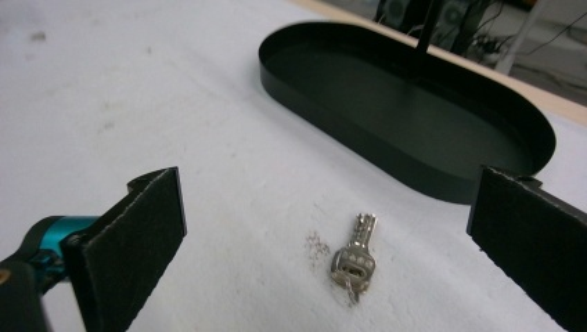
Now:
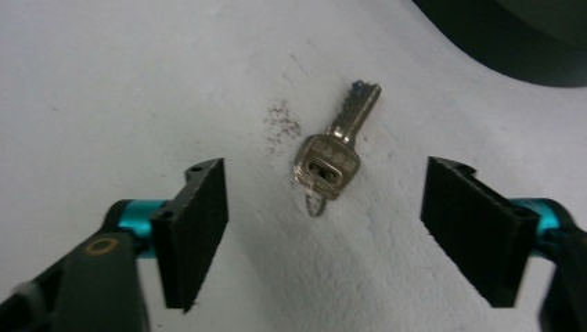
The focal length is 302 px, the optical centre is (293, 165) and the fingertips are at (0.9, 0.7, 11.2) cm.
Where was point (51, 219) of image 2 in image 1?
out of view
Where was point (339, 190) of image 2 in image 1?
[366, 281]
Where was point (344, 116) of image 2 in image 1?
[356, 235]
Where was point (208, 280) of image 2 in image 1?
out of view
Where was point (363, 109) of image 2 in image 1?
[368, 229]
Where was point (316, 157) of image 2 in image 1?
[346, 262]
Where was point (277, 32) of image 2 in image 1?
[303, 192]
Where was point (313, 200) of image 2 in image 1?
[349, 295]
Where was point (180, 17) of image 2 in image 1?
[241, 189]
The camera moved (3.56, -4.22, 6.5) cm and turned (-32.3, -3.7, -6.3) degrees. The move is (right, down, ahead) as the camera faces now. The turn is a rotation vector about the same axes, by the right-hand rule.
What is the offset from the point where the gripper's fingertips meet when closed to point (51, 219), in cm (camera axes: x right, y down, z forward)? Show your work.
Match in image 1: out of view, so can't triangulate
Estimated depth ≈ 13.3 cm
Right of the camera = (x − centre x) × depth ÷ focal length = (51 − 293) × 13.3 ÷ 302 = -10.7 cm
Down from the camera = (y − centre y) × depth ÷ focal length = (219 − 165) × 13.3 ÷ 302 = 2.4 cm
Offset = (right, down, depth) − fingertips = (-10.7, 2.4, 13.3) − (0.9, 0.7, 11.2) = (-11.6, 1.7, 2.1) cm
Is that point where the fingertips would close? no
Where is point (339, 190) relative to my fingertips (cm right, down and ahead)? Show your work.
Match in image 1: (366, 281)
Lens distortion: small
Without the rotation = (366, 281) rotated by (32.3, 3.7, 6.3) degrees = (379, 114)
Disparity in y = 114 − 190 = -76 px
Pixels from centre = 114 − 165 = -51 px
Depth = (focal length × move down − pixels from centre × move ahead) ÷ disparity = (302 × (-4.22) − (-51) × 6.5) ÷ (-76) = (-1274.44 − (-331.5)) ÷ (-76) = -942.94 ÷ (-76) = 12.4 cm
Right of the camera = (x − centre x) × depth ÷ focal length = (339 − 293) × 12.4 ÷ 302 = 1.9 cm
Down from the camera = (y − centre y) × depth ÷ focal length = (190 − 165) × 12.4 ÷ 302 = 1.0 cm
Offset = (right, down, depth) − fingertips = (1.9, 1.0, 12.4) − (0.9, 0.7, 11.2) = (1.0, 0.3, 1.2) cm
Is that point where the fingertips would close? maybe
